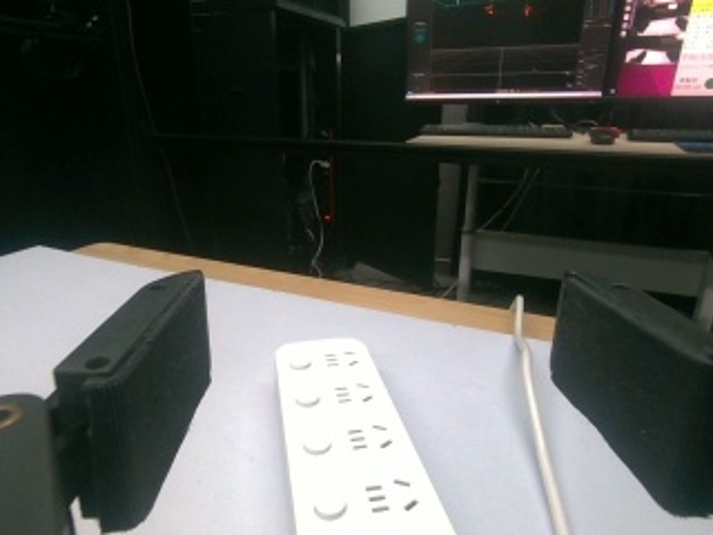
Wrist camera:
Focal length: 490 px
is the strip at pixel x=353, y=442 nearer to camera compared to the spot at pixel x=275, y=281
yes
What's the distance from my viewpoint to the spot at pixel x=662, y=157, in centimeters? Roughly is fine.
103 centimeters
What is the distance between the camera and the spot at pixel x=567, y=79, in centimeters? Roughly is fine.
155 centimeters
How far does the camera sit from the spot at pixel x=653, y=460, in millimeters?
75 millimeters
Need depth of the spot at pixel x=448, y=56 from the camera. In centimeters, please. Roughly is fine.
164 centimeters
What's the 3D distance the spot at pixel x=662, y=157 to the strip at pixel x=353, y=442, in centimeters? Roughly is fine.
105 centimeters
